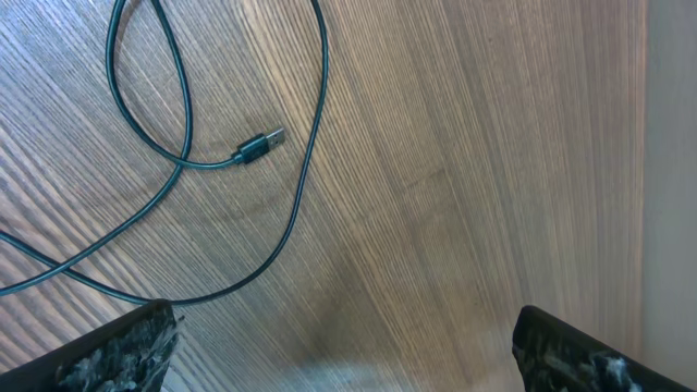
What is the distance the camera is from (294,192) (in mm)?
236

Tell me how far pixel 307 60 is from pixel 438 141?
121 millimetres

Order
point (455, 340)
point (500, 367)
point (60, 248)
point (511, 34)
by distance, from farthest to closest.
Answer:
point (500, 367) → point (455, 340) → point (511, 34) → point (60, 248)

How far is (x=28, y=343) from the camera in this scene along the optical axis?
19.1cm

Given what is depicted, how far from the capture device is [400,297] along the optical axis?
1.004 ft

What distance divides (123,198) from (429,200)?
0.21 metres

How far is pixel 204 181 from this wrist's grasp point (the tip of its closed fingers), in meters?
0.15

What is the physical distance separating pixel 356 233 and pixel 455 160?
104 mm

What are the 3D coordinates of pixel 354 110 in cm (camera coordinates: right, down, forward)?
(0.4, -5.9, 23.9)

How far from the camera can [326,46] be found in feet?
0.72

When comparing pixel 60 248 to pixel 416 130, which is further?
pixel 416 130

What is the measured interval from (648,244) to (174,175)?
0.60 metres

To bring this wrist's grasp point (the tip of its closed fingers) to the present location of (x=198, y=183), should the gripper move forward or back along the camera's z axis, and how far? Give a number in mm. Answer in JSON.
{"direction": "forward", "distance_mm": 112}

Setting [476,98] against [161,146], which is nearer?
[161,146]

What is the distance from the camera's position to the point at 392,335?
1.033 feet

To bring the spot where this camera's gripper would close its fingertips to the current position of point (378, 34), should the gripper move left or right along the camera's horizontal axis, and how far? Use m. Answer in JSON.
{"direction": "right", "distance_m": 0.020}

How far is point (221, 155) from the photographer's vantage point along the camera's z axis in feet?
0.68

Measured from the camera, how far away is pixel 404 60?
0.807 ft

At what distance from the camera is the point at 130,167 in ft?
0.62

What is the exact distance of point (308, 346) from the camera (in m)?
0.28

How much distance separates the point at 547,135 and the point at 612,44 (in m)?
0.12

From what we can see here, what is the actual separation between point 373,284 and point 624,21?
0.35 m

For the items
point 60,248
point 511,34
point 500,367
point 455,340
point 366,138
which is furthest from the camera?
point 500,367

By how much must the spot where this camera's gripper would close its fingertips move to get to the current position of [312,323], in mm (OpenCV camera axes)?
(-28, 64, 176)

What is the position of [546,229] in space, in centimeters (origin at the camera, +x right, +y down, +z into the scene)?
(21.1, 3.4, 37.6)

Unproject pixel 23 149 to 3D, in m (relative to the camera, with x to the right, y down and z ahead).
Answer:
(-0.156, -0.023, 0.167)

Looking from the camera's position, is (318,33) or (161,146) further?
(318,33)
